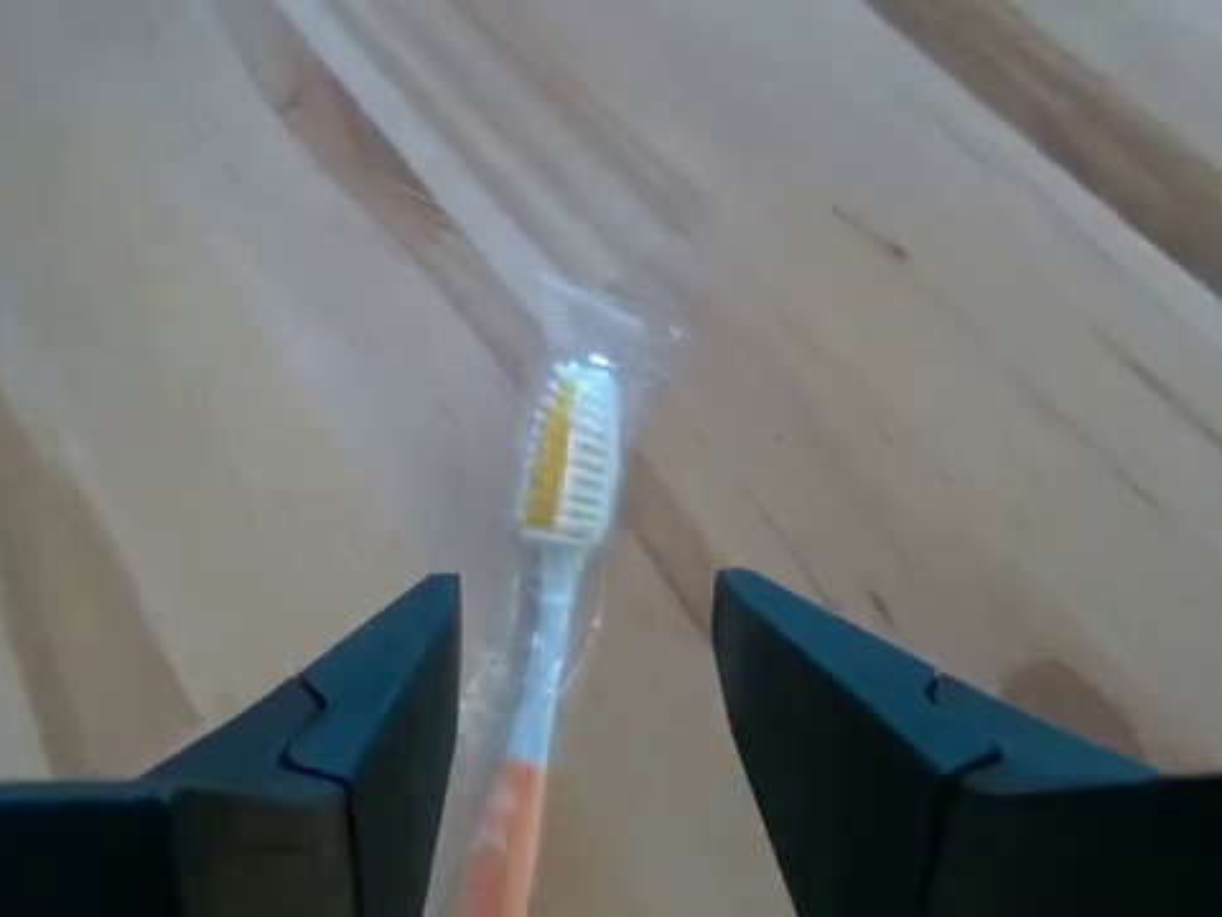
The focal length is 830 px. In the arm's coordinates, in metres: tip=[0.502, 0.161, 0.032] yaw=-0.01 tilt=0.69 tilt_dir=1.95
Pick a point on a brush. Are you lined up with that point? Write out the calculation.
Brush: at (556, 546)
Spot straight below the gripper: (644, 620)
Offset right in the picture ~ -0.014 m
Offset up in the picture ~ 0.013 m
Picture right, in the arm's axes = (cos(yaw), sin(yaw)) = (cos(-0.01), sin(-0.01)) = (1.000, -0.010)
Picture up, in the arm's axes = (-sin(yaw), cos(yaw)) = (0.010, 1.000)
Move = offset right * picture right + offset up * picture up = -0.014 * (1.000, -0.010) + 0.013 * (0.010, 1.000) = (-0.014, 0.013) m
New position = tip + move = (0.502, 0.161) + (-0.014, 0.013) = (0.488, 0.174) m
Distance to move = sqrt((-0.014)**2 + 0.013**2) = 0.019 m
Lined up (within 0.02 m)? 0.019 < 0.02, so yes
